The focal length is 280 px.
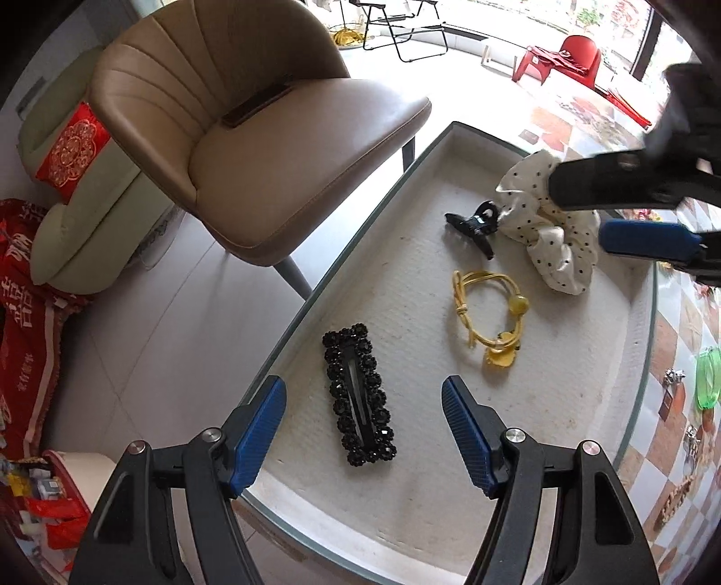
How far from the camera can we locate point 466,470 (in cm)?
13.5

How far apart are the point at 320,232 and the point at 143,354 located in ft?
2.698

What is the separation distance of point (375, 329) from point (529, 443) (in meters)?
0.114

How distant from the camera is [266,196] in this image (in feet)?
1.226

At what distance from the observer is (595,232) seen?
0.137 meters

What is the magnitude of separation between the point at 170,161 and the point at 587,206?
1.852 feet

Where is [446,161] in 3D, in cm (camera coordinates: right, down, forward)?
(6.7, -11.9, 19.6)

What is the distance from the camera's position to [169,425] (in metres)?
0.728

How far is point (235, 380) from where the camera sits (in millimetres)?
755

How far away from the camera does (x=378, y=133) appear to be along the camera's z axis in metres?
0.404

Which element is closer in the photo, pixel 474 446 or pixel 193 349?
pixel 474 446

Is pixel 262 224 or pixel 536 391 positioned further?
pixel 262 224

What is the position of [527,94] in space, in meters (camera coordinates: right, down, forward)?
(0.236, -0.308, 0.260)

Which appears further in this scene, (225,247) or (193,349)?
(193,349)

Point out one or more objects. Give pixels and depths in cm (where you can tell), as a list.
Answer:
- tan chair (253,148): 41.8 cm
- yellow hair tie (488,315)
- tray (443,495): 13.2 cm
- black beaded hair clip (359,395): 15.0 cm

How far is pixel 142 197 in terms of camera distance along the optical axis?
73.0cm

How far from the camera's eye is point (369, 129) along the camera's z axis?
1.332ft

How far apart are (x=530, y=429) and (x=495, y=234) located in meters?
0.134
